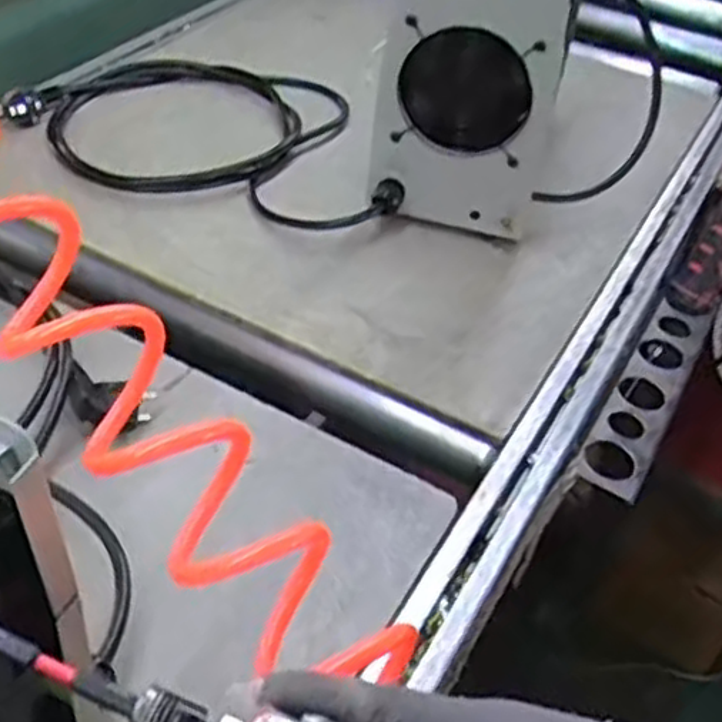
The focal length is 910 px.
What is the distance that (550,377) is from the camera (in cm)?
73.6

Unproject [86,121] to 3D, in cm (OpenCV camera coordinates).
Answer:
(-28.7, -25.0, 94.0)

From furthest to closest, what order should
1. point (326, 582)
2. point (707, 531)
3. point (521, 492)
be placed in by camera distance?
1. point (707, 531)
2. point (521, 492)
3. point (326, 582)

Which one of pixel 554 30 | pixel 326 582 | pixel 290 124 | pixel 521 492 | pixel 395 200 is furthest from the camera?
pixel 290 124

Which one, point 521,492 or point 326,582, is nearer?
point 326,582

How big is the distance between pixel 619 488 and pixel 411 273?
255 millimetres

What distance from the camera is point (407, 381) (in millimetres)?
710

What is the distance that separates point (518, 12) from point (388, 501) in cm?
39.9

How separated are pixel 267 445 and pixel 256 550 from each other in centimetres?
27.4

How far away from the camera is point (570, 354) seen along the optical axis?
2.507ft

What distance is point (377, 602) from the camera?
1.853 ft

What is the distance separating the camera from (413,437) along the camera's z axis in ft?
2.351

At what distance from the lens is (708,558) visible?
4.103ft

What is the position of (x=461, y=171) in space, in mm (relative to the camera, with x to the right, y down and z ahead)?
(88, -166, 797)

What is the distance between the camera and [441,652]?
21.38 inches

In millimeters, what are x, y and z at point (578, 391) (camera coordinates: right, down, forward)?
(175, 25, 737)

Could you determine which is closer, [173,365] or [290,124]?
[173,365]

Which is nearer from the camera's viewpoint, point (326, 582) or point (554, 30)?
point (326, 582)

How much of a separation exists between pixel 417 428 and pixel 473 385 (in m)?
0.055

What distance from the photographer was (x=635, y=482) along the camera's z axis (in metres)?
0.690

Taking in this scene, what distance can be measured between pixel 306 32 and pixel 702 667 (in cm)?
108.0

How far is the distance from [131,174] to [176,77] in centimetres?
20.5

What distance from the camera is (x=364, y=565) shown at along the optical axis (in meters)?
0.585
